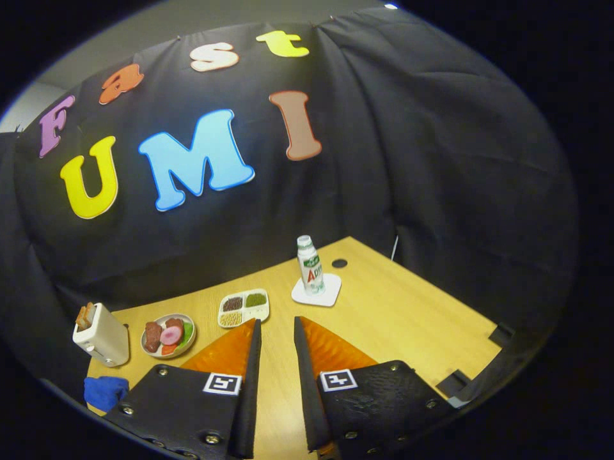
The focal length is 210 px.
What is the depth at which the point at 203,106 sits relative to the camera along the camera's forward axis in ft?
1.715

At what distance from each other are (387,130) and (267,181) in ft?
1.789

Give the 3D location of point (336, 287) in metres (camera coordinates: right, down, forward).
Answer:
(0.089, 0.188, 0.578)

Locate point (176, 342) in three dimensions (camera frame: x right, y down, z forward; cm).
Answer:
(-32.4, 33.6, 38.7)

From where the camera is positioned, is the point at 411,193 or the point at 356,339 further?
the point at 411,193

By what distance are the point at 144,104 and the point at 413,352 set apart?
111.6 centimetres

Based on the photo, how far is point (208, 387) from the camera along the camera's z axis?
5.1cm

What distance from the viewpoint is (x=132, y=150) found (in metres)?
0.465

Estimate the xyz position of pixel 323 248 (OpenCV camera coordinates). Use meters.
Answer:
(0.070, 0.087, 0.880)

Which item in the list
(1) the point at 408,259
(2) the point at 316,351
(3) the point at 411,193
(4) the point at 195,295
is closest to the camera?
(2) the point at 316,351

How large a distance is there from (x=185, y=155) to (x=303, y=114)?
17.63 inches

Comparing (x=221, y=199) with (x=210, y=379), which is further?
(x=221, y=199)

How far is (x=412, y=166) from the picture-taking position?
2.272 feet

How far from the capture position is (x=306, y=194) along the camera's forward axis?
759mm

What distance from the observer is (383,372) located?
6.4 centimetres

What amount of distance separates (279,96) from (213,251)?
690 mm

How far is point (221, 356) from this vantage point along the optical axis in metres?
0.083

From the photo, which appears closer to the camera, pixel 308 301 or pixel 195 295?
pixel 308 301

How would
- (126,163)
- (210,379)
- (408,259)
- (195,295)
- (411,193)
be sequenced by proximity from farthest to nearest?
1. (408,259)
2. (411,193)
3. (195,295)
4. (126,163)
5. (210,379)

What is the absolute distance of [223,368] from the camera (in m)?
0.072

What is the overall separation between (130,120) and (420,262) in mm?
1266

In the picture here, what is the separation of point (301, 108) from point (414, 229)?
691 millimetres

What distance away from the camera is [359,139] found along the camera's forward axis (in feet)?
2.481
